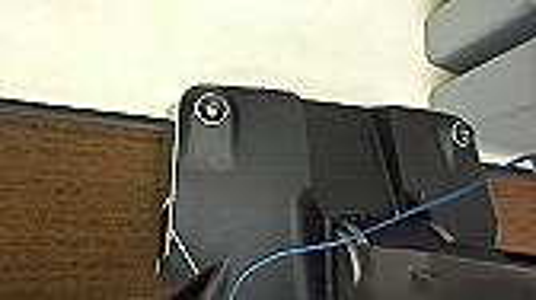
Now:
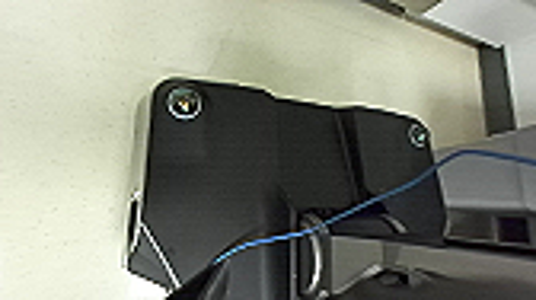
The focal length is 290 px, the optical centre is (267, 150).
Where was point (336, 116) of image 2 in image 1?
[369, 116]
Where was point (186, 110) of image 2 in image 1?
[214, 116]
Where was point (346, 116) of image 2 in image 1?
[379, 116]
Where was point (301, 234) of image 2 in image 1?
[337, 244]
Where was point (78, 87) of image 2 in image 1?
[110, 97]
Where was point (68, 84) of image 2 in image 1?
[101, 95]
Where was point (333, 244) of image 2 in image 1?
[373, 253]
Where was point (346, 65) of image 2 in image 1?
[376, 63]
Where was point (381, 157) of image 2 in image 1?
[420, 160]
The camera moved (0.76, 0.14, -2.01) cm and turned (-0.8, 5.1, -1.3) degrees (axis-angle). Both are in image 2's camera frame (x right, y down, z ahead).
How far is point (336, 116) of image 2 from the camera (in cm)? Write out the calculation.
Same point in image 1: (369, 116)
Lens distortion: small
With the camera's turn undone = (369, 116) rotated by (0.8, -5.1, 1.3) degrees = (342, 115)
Shift in x = 342 - 336 = 6 px, too small to triangulate
Estimated depth: about 68.3 cm
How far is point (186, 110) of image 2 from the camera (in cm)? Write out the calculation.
Same point in image 1: (214, 116)
Lens distortion: small
With the camera's turn undone = (214, 116) rotated by (0.8, -5.1, 1.3) degrees = (188, 110)
Shift in x = 188 - 186 = 2 px, too small to triangulate
Estimated depth: about 48.3 cm
